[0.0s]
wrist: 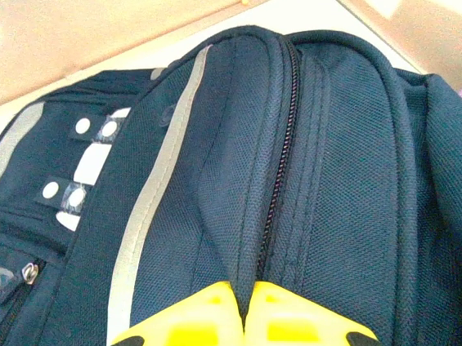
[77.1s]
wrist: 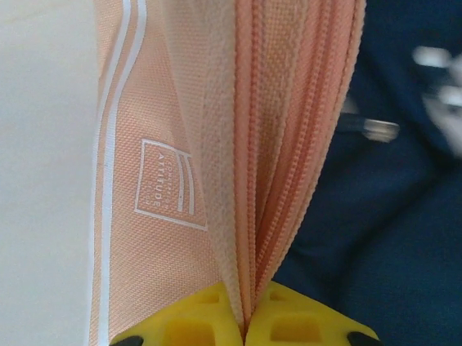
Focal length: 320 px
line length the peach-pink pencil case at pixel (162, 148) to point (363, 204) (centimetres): 14
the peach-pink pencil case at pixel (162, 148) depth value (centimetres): 20
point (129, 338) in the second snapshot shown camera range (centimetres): 6
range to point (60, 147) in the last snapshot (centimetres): 30
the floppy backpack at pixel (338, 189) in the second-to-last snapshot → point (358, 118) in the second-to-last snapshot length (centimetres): 3
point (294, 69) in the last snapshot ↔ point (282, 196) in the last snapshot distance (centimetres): 3
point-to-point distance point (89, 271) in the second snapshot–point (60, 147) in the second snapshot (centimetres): 12
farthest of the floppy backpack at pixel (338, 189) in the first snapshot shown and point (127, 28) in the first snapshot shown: point (127, 28) in the first snapshot shown
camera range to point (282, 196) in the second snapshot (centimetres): 7
